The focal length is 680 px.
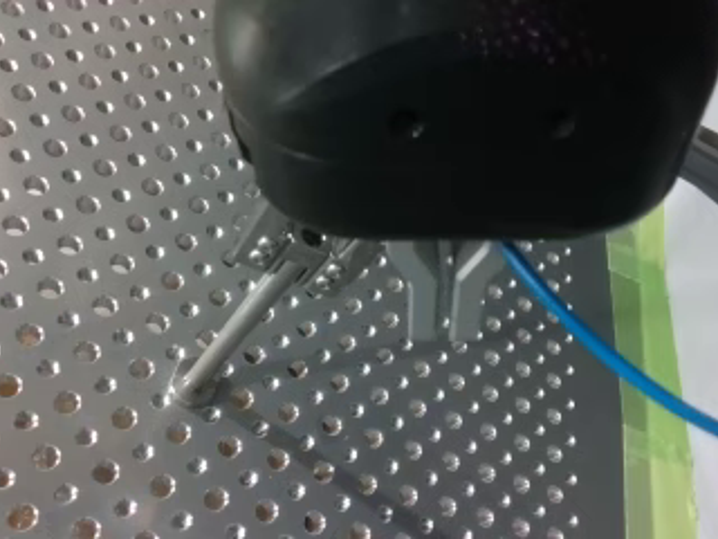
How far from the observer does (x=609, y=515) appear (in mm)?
334

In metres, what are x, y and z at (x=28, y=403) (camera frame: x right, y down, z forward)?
(-0.115, 0.047, 0.243)

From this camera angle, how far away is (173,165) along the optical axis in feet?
1.02

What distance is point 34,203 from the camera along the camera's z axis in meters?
0.28

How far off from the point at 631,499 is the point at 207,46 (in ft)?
1.04

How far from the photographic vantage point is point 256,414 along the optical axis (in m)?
0.28

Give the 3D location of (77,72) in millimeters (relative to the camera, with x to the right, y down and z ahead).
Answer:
(-123, -86, 311)

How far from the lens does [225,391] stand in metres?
0.28

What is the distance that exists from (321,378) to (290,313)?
0.106ft

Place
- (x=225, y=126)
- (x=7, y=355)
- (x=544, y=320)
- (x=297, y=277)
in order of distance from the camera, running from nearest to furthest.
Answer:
(x=297, y=277), (x=7, y=355), (x=225, y=126), (x=544, y=320)

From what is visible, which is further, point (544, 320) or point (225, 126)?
point (544, 320)

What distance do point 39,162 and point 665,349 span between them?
35.1cm

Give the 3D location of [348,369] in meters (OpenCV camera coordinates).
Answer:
(-0.005, 0.045, 0.305)

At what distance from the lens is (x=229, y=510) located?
256 millimetres

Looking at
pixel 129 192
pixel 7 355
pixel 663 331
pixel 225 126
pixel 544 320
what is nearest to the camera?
pixel 7 355

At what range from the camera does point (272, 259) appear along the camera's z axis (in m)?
0.18

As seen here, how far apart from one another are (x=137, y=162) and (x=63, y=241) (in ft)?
0.16

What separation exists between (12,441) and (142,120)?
0.490 feet

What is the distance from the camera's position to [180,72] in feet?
1.10

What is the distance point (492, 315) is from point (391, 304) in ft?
0.20

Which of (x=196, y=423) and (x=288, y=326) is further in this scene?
(x=288, y=326)

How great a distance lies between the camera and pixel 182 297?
0.28 meters

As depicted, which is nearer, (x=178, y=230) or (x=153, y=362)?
(x=153, y=362)
